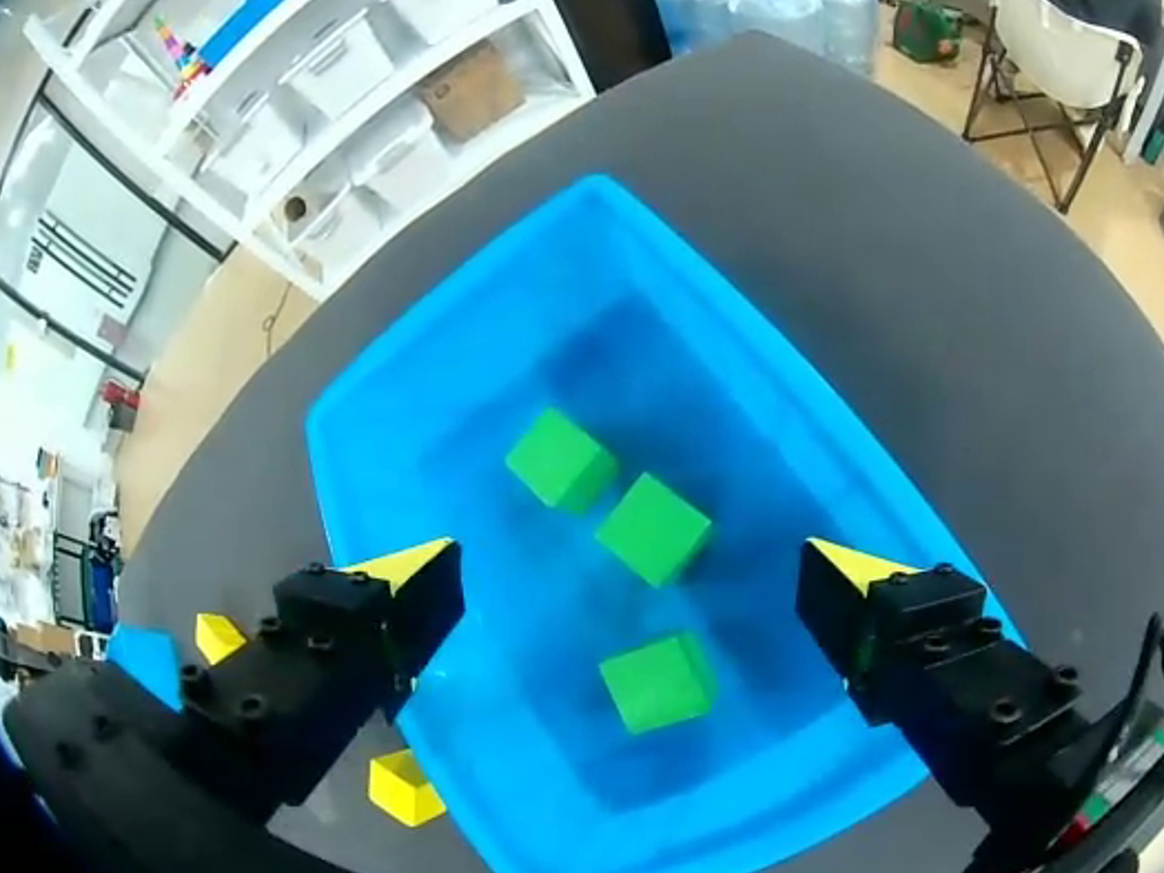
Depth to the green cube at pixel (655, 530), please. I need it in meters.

Approximately 0.15 meters

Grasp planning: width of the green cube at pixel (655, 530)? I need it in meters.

Approximately 0.03 meters

